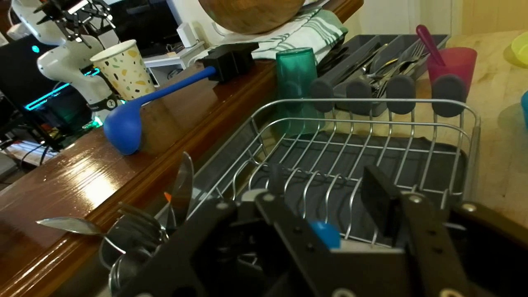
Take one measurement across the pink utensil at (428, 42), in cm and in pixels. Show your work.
Physical size: about 9.0 cm
Edges: (418, 25), (443, 66)
Size in the image = sqrt((443 - 418)^2 + (66 - 25)^2) = 48 px
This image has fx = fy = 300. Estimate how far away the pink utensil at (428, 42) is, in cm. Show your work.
Distance from the camera = focal length * physical size / size in the image = 300 * 9.0 / 48 = 56.2 cm
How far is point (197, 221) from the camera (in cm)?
10.7
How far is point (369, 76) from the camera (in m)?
0.719
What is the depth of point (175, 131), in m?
0.476
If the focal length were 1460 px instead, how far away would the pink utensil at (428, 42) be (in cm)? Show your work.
Distance from the camera = focal length * physical size / size in the image = 1460 * 9.0 / 48 = 273.8 cm
